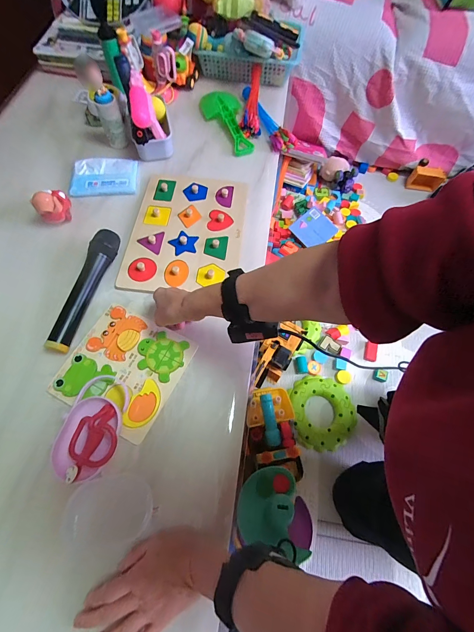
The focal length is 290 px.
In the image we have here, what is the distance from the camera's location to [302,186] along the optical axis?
42.62 inches

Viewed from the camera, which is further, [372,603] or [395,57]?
[395,57]

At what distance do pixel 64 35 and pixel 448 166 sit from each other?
52.58 inches

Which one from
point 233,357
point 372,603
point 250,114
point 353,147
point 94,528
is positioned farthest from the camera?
point 353,147

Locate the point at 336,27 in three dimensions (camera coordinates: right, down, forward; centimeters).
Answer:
(28.2, -82.1, 83.0)

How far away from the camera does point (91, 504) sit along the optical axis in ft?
1.269

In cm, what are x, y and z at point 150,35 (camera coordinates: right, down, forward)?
(-20.3, -65.8, 68.3)

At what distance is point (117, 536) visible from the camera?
1.227ft

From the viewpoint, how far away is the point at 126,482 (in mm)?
403

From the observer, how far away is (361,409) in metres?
0.474

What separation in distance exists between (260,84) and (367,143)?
0.483 meters

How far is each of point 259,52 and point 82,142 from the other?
48.3 centimetres

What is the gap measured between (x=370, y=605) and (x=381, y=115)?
1235mm

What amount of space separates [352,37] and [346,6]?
118 mm

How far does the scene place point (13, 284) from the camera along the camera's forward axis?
1.818 feet

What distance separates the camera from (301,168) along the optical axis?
3.537 feet

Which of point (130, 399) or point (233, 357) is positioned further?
point (233, 357)

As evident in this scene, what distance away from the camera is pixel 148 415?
0.445 metres

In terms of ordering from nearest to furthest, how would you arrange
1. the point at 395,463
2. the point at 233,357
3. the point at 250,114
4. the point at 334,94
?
1. the point at 395,463
2. the point at 233,357
3. the point at 250,114
4. the point at 334,94

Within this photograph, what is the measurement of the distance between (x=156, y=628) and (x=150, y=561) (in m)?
0.065

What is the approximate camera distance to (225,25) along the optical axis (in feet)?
2.372

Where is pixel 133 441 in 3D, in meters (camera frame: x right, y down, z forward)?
(-0.150, 0.182, 0.426)

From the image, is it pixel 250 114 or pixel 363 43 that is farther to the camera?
pixel 363 43
